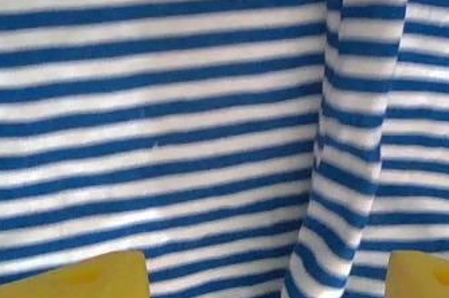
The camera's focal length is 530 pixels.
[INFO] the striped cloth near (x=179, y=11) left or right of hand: Left
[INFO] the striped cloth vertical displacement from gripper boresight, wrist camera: 28mm up
